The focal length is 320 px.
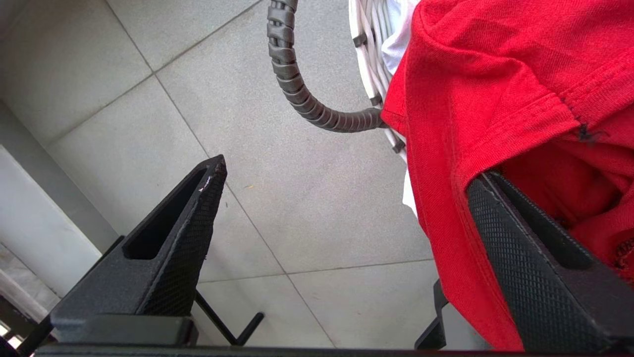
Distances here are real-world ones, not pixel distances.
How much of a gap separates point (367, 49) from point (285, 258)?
2.437 ft

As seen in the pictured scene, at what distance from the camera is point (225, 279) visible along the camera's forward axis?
1025 millimetres

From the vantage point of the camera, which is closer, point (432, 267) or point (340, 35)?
point (340, 35)

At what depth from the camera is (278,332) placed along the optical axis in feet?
3.623

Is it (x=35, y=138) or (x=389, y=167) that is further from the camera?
(x=35, y=138)

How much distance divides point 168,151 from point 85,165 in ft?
1.191

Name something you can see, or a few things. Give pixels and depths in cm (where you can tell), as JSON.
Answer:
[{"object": "floor", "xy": [272, 213], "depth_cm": 81.3}, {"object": "garment", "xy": [495, 99]}, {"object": "black loop handle", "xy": [306, 99]}]

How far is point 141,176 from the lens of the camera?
913 millimetres

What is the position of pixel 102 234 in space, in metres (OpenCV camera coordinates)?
(-0.758, 0.189, 1.123)

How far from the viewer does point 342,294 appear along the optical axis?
2.900 ft

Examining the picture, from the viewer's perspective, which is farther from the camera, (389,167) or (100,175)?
(100,175)

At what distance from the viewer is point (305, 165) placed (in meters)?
0.711

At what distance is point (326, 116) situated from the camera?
0.187m

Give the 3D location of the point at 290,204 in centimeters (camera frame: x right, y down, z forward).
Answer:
(-6.7, 5.5, 77.8)

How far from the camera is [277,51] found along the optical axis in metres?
0.155

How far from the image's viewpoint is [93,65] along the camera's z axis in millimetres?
747

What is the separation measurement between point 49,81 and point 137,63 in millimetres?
301

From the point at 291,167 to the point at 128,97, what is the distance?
1.426 ft
